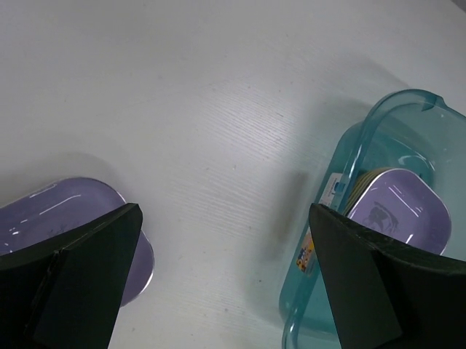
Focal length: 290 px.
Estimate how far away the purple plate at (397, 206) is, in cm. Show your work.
True size ≈ 12.1 cm
Edges: (366, 189), (451, 225)
Size in pixels = sqrt((451 - 366)^2 + (225 - 189)^2) = 92 px
Depth = focal length * true size / size in pixels = 290 * 12.1 / 92 = 38.1 cm
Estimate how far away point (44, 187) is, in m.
0.27
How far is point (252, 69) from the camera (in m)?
0.34
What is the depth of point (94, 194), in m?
0.29
